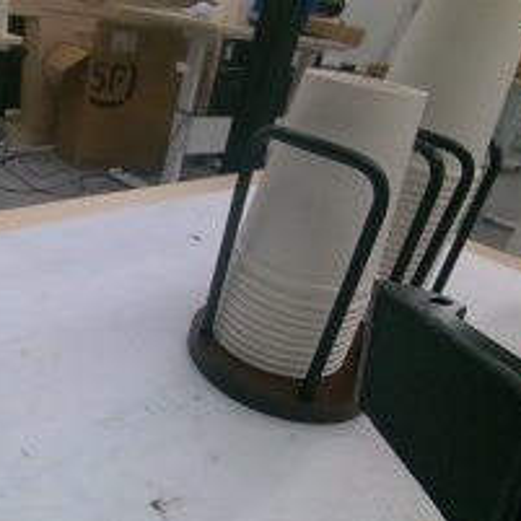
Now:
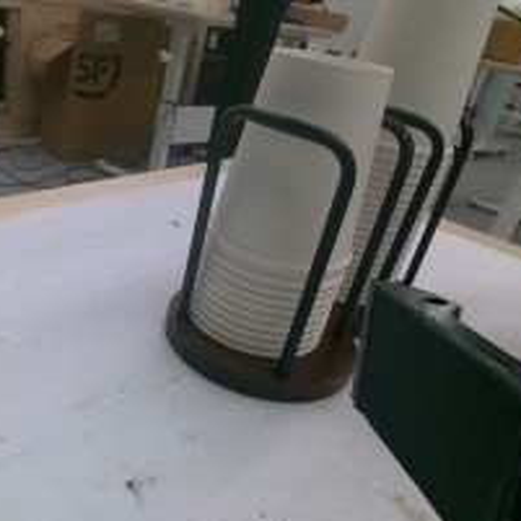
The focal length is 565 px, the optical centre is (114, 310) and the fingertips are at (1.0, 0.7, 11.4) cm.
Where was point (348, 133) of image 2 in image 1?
[380, 156]
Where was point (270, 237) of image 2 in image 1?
[298, 256]
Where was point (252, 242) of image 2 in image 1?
[279, 261]
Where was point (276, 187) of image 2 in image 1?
[305, 208]
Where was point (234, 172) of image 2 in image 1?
[263, 191]
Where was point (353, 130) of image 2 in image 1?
[385, 153]
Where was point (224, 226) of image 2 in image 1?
[250, 244]
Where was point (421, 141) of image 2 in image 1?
[452, 164]
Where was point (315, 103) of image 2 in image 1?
[347, 125]
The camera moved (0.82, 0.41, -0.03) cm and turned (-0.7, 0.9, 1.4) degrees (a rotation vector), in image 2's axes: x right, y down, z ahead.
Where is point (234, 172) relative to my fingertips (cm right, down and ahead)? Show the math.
Match in image 1: (263, 191)
Lens distortion: small
Without the rotation = (263, 191) rotated by (0.7, -0.9, -1.4) degrees = (251, 181)
Shift in x = 251 − 234 = 17 px
Pixels from centre = 251 − 114 = 137 px
Depth = (focal length × move right − pixels from centre × move ahead) ÷ shift = (565 × 0.82 − 137 × (-0.03)) ÷ 17 = (463.3 − (-4.11)) ÷ 17 = 467.41 ÷ 17 = 27.5 cm
Right of the camera = (x − centre x) × depth ÷ focal length = (234 − 114) × 27.5 ÷ 565 = 5.8 cm
Down from the camera = (y − centre y) × depth ÷ focal length = (172 − 310) × 27.5 ÷ 565 = -6.7 cm
Offset = (right, down, depth) − fingertips = (5.8, -6.7, 27.5) − (1.0, 0.7, 11.4) = (4.8, -7.4, 16.1) cm
Between the fingers? no
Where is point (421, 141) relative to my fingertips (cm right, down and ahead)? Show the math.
Match in image 1: (452, 164)
Lens distortion: small, but there's too little parallax to triangulate reliably
Depth by eye ≈ 30.4 cm
Right of the camera ≈ 16.7 cm
Down from the camera ≈ -9.2 cm
Offset = (right, down, depth) − fingertips = (16.7, -9.2, 30.4) − (1.0, 0.7, 11.4) = (15.7, -9.9, 19.0) cm
Between the fingers? no
